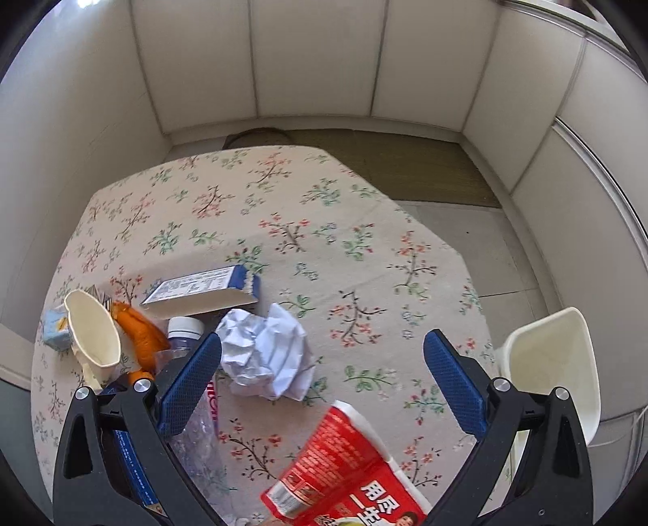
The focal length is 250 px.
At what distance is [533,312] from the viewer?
50.3 cm

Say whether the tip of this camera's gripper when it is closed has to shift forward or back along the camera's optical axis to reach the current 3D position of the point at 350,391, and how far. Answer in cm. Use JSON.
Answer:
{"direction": "forward", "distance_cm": 5.8}

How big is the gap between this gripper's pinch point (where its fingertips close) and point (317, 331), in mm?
88

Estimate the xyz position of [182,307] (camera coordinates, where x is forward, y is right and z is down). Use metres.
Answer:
(0.176, -0.113, 0.034)

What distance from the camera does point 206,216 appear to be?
26.9 cm

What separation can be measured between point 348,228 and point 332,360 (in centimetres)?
14.5

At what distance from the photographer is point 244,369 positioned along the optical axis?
5.01 inches

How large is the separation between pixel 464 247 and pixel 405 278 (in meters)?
0.471

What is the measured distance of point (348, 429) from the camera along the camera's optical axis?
12.8 cm

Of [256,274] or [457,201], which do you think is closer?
[256,274]

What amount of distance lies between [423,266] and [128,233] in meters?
0.368

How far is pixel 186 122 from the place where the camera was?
0.717m

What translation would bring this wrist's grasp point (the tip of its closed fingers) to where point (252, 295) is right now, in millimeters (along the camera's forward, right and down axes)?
(56, -55, -11)

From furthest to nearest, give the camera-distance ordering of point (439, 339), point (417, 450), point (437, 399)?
1. point (437, 399)
2. point (417, 450)
3. point (439, 339)

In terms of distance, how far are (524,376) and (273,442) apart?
0.439 metres

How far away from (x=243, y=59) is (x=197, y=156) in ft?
1.747

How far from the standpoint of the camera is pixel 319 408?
0.590ft

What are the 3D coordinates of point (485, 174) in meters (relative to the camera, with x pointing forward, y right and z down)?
(0.768, 0.622, -0.345)

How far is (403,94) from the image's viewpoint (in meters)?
0.696

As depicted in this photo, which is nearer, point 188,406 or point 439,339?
point 188,406

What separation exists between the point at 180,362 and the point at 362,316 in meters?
0.173

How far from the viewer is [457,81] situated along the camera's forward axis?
61.7 centimetres

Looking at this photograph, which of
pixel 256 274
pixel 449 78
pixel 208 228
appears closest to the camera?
pixel 256 274

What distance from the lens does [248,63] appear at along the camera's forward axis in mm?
569

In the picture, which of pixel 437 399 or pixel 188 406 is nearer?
pixel 188 406

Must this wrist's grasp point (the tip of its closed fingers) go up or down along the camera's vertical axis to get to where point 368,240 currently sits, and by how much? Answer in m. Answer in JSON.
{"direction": "up", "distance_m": 0.062}

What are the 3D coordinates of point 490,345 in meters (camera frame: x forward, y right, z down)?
(0.211, 0.176, 0.085)
